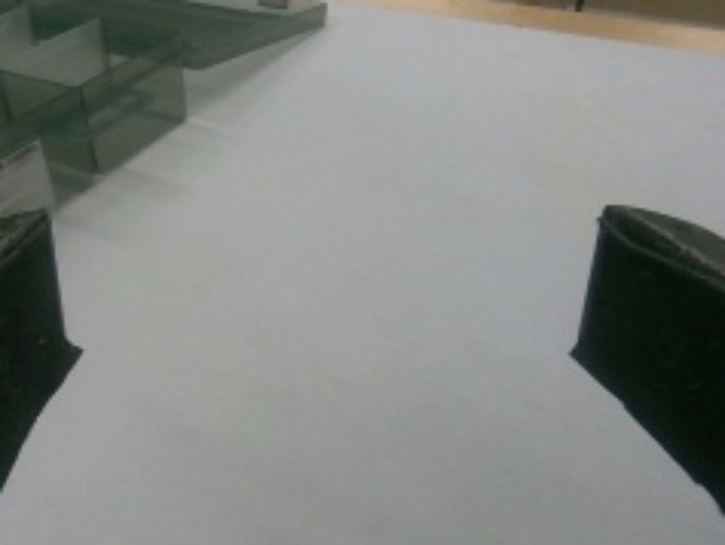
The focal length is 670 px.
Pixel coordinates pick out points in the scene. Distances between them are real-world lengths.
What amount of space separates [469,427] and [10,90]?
0.216 meters

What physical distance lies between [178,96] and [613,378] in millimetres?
248

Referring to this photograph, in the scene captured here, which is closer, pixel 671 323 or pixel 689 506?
pixel 671 323

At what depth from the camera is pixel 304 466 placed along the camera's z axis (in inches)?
6.55

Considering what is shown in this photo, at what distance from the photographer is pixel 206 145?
0.951ft

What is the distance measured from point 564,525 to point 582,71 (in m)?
0.260

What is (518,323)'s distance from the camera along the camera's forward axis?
210mm

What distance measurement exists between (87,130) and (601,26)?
0.356 metres

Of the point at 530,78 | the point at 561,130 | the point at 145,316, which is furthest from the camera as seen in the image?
the point at 530,78

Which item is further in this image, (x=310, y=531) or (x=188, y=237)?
(x=188, y=237)

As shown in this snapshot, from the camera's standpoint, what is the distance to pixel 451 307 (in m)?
0.215

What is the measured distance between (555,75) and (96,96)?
229mm

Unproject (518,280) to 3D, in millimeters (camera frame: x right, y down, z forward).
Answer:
(50, 2, 226)

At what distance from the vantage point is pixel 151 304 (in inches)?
8.24

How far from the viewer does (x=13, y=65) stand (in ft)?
0.848

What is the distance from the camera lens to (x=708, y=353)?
8.4cm

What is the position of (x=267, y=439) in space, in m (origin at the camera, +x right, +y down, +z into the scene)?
(-0.025, 0.043, 0.172)

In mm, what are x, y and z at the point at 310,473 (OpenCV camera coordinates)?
(-13, 50, 166)

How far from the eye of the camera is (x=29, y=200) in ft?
0.751

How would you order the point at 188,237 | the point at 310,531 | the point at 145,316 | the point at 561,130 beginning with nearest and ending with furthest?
1. the point at 310,531
2. the point at 145,316
3. the point at 188,237
4. the point at 561,130

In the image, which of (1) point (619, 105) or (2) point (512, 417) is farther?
(1) point (619, 105)

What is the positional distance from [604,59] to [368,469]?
28.7 cm

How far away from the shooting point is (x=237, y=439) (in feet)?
0.563
